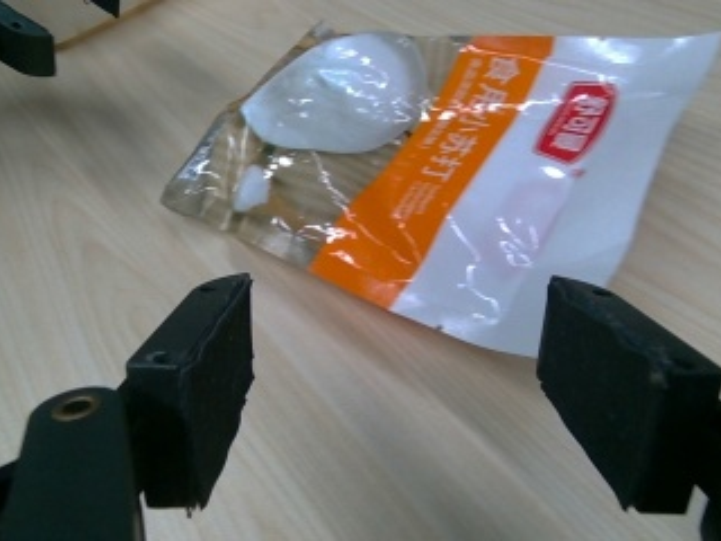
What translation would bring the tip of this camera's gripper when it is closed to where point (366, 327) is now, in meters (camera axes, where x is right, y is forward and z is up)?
(-0.004, 0.075, -0.015)

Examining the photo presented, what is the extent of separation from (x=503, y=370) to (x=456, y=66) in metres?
0.138

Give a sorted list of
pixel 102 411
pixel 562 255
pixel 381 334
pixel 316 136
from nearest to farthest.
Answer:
1. pixel 102 411
2. pixel 562 255
3. pixel 381 334
4. pixel 316 136

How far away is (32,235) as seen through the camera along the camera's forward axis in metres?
0.240

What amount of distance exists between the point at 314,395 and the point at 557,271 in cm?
9.2

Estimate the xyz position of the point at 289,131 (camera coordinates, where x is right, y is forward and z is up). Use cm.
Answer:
(-3.1, 21.5, 6.1)

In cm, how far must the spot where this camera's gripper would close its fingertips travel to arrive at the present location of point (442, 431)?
7.1

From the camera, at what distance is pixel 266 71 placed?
0.298 m

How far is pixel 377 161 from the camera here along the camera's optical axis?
0.674 feet

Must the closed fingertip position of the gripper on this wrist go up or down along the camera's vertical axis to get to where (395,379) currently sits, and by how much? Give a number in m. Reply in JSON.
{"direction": "down", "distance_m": 0.032}

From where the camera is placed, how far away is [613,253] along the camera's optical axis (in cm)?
14.9

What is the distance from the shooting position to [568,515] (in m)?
0.144

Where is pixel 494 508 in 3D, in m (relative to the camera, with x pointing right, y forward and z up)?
(0.040, 0.147, -0.071)

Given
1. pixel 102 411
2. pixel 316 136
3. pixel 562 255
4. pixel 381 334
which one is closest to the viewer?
pixel 102 411

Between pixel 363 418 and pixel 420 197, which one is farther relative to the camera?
pixel 420 197

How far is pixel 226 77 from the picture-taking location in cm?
30.0

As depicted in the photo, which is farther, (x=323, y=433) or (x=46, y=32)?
(x=46, y=32)

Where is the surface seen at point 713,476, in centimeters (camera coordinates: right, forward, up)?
(4.8, 6.7, -2.8)

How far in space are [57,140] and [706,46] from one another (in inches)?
12.76

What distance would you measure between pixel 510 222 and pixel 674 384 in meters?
0.112

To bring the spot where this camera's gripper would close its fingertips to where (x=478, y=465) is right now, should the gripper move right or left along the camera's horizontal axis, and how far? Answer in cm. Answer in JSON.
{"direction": "right", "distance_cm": 3.1}

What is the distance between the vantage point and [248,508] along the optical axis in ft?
0.508

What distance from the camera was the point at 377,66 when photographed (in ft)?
0.764

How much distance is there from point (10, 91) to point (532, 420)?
0.379 meters

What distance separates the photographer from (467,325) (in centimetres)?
15.5

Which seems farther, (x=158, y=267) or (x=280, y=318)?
(x=158, y=267)

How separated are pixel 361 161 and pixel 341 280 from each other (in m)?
0.057
